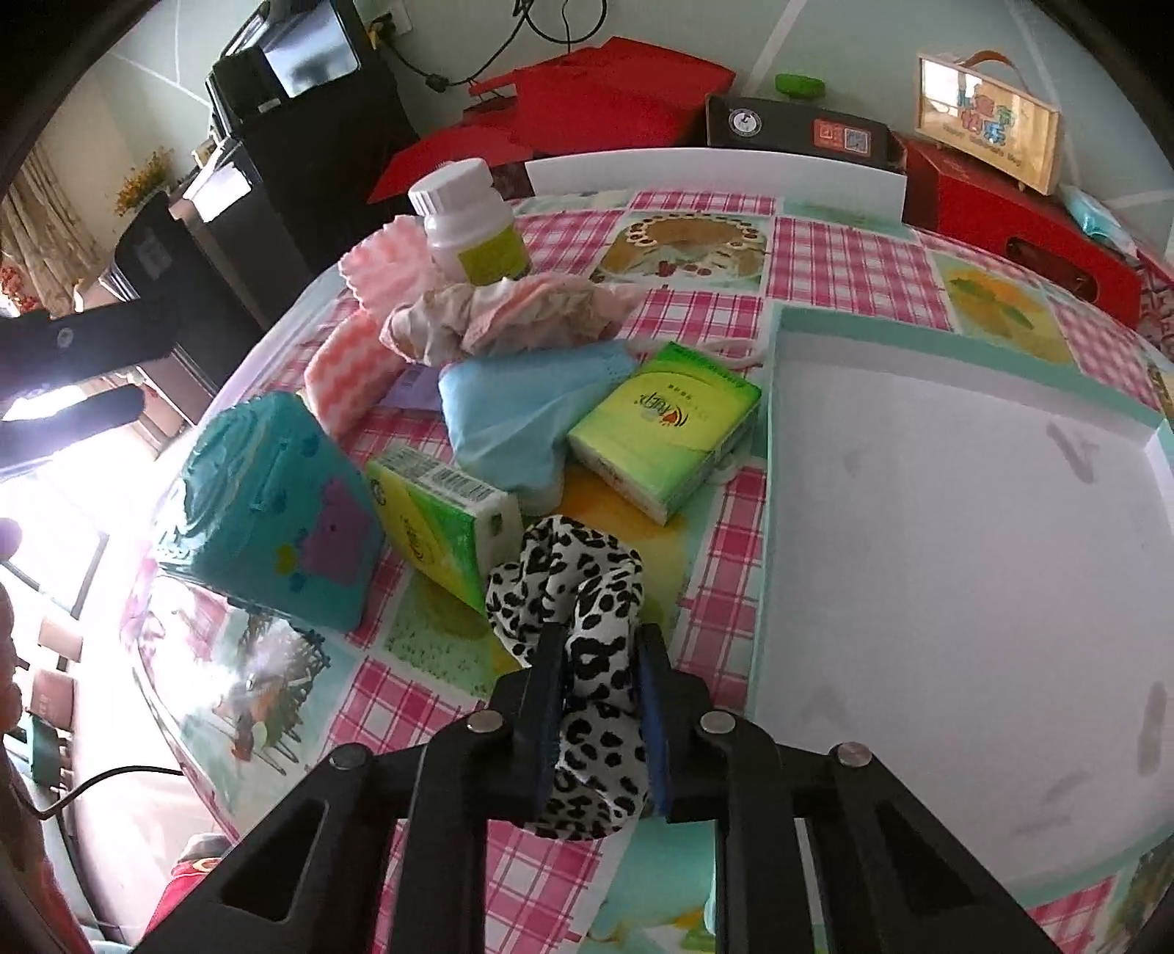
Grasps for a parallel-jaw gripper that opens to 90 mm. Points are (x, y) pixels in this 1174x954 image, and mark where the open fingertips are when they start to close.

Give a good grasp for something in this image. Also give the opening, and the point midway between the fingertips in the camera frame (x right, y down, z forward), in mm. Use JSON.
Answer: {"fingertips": [[726, 555], [797, 561]], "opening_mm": 25, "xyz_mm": [56, 14, 144]}

